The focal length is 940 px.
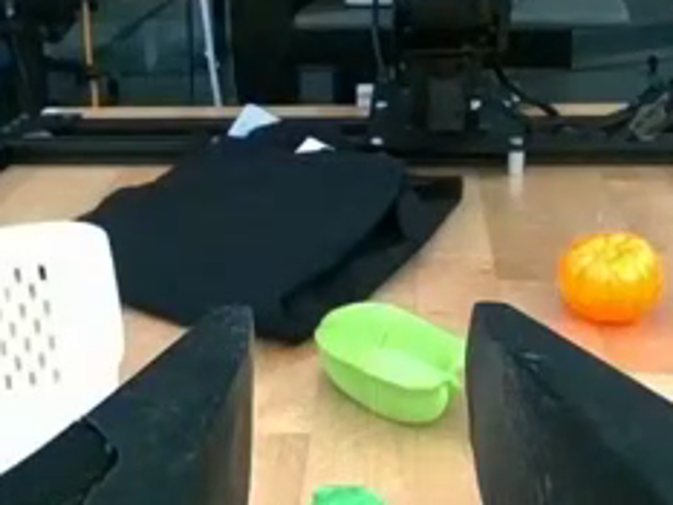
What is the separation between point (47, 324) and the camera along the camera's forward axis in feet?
1.407

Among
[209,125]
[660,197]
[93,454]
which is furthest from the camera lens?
[209,125]

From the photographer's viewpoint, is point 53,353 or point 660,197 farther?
point 660,197

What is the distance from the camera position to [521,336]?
3.85 inches

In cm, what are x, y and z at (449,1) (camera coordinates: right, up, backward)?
(8.0, 18.2, -67.2)

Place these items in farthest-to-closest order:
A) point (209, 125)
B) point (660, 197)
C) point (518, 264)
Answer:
point (209, 125), point (660, 197), point (518, 264)

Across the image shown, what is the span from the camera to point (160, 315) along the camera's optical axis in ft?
1.689

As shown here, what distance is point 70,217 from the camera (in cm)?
65.3

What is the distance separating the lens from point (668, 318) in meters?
0.512

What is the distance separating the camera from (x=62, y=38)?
2448mm

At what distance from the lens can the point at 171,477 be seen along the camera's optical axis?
0.219 feet

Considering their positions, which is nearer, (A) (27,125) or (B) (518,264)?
(B) (518,264)

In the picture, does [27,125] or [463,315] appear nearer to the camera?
[463,315]

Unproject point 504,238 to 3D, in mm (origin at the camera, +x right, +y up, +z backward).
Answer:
(106, 10, -612)

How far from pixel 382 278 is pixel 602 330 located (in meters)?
0.124

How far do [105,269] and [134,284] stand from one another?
15.9cm

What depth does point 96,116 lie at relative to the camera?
857 mm

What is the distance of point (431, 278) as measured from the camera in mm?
560

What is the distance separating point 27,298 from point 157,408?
0.369 meters

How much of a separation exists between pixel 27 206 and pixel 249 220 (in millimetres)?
190

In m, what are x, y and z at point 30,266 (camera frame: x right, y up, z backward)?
(-0.140, -0.006, -0.420)

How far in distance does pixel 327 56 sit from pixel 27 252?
2.227ft

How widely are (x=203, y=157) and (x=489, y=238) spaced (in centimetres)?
22.6
